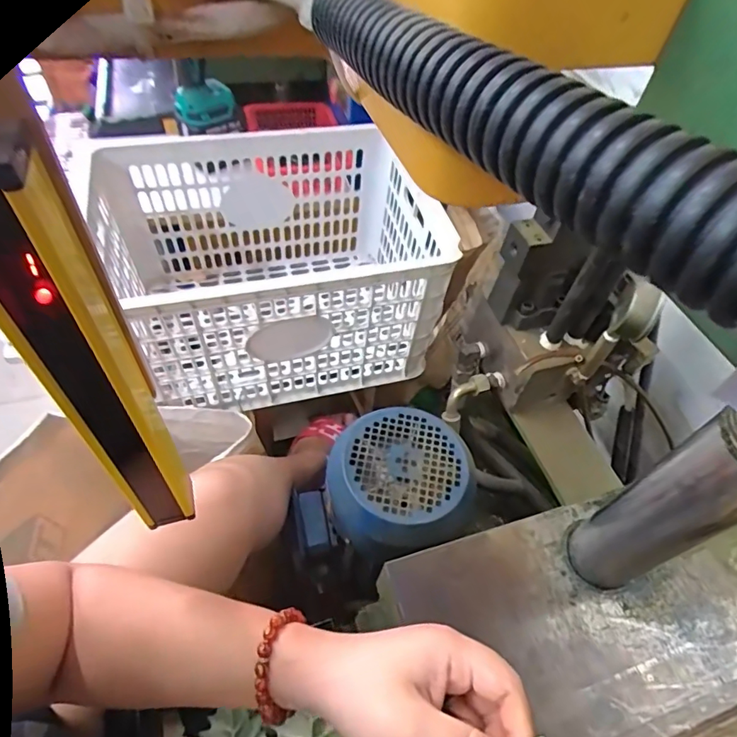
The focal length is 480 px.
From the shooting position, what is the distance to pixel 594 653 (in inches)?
13.42

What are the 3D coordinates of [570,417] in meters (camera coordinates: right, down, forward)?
(0.309, 0.075, 0.742)

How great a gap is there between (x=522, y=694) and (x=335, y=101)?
955 mm

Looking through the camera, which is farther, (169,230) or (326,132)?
(169,230)

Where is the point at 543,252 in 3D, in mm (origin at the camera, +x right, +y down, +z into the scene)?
(207, -138, 575)

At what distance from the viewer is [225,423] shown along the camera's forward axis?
2.417 feet

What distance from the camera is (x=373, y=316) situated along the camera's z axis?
697mm

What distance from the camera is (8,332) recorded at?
0.582 feet

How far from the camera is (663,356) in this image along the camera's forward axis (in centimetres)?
82.5

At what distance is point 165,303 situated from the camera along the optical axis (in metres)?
0.570

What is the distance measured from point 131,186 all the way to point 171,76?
1.171ft

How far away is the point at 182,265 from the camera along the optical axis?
0.978m

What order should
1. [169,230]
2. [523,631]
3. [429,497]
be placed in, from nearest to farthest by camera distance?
[523,631] < [429,497] < [169,230]

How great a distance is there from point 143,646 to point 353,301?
0.489m

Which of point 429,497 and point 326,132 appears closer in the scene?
point 429,497

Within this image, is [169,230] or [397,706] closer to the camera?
[397,706]

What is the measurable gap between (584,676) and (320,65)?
1.005 meters

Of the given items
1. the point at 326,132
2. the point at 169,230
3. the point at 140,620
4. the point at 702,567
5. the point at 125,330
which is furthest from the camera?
the point at 169,230

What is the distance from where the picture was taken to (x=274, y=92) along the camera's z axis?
1.031m

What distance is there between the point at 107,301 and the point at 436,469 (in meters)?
0.468

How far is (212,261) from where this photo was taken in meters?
0.984

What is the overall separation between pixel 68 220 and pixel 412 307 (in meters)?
0.556

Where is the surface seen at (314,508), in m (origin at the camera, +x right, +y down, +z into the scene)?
(-0.081, 0.212, 0.733)
